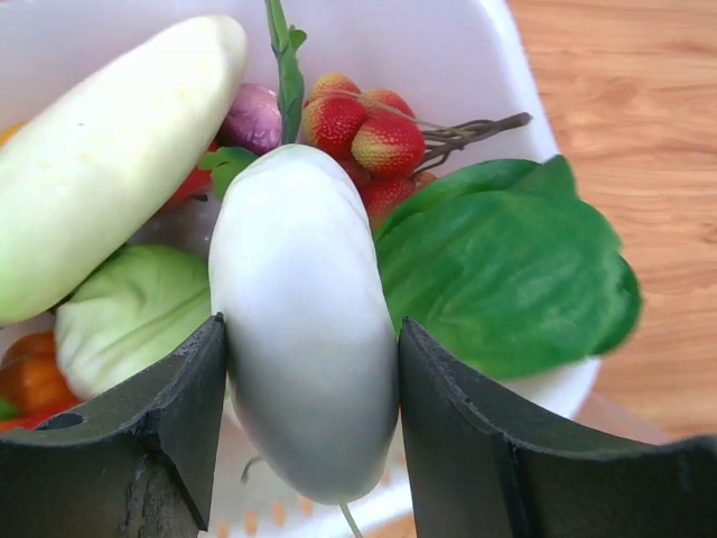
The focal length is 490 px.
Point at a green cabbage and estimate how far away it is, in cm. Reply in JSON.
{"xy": [134, 311], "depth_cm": 22.4}
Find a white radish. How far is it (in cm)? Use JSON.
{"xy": [52, 204], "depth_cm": 20.8}
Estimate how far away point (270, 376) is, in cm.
13.1
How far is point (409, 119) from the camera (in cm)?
27.2
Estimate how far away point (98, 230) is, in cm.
22.2
